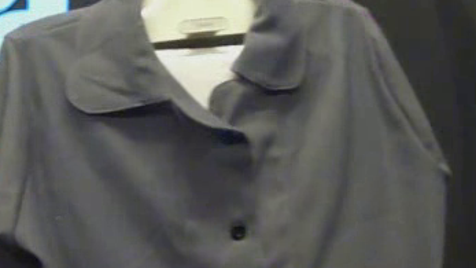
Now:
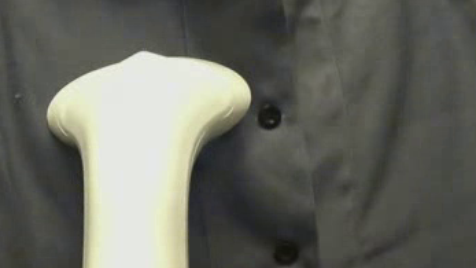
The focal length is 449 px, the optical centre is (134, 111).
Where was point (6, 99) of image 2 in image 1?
[48, 220]
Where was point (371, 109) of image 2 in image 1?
[311, 222]
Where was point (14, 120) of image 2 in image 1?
[56, 236]
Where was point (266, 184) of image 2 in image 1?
out of view
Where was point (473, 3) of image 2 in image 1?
[405, 132]
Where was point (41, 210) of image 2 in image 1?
out of view
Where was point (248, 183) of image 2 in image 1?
out of view
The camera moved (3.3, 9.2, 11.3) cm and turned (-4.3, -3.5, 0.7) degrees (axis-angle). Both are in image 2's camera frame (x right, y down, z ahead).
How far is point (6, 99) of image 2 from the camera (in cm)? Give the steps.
In image 1: (48, 220)
Lens distortion: too large to triangulate
Estimated depth ~ 28.2 cm
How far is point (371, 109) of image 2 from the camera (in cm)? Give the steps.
In image 1: (311, 222)
Lens distortion: too large to triangulate
Estimated depth ~ 27.8 cm
